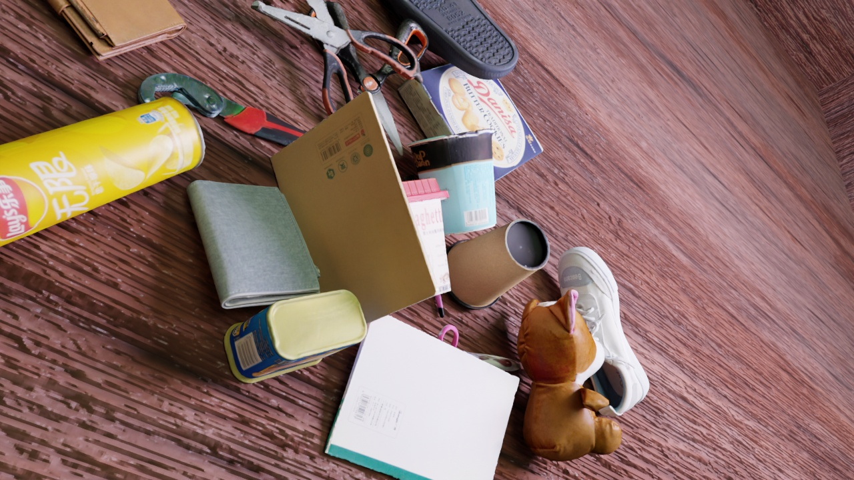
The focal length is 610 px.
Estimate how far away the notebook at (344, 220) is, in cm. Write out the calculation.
Edge pixels: (317, 124), (392, 313)
True span across the line of sight ≈ 20.1 cm
Apparent span = √((392 − 317)² + (313 − 124)²) = 203 px
Depth = focal length × true span / apparent span = 610 × 20.1 / 203 = 60.4 cm
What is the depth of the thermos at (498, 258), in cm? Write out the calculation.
Edge pixels: (450, 282), (549, 244)
True span across the line of sight ≈ 12.7 cm
Apparent span = √((549 − 450)² + (282 − 244)²) = 106 px
Depth = focal length × true span / apparent span = 610 × 12.7 / 106 = 73.1 cm
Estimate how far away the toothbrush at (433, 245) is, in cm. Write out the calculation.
Edge pixels: (405, 181), (443, 316)
True span across the line of sight ≈ 17.4 cm
Apparent span = √((443 − 405)² + (316 − 181)²) = 140 px
Depth = focal length × true span / apparent span = 610 × 17.4 / 140 = 75.8 cm
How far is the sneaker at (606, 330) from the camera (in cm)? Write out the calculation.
Edge pixels: (574, 247), (629, 410)
True span across the line of sight ≈ 24.2 cm
Apparent span = √((629 − 574)² + (410 − 247)²) = 172 px
Depth = focal length × true span / apparent span = 610 × 24.2 / 172 = 85.8 cm
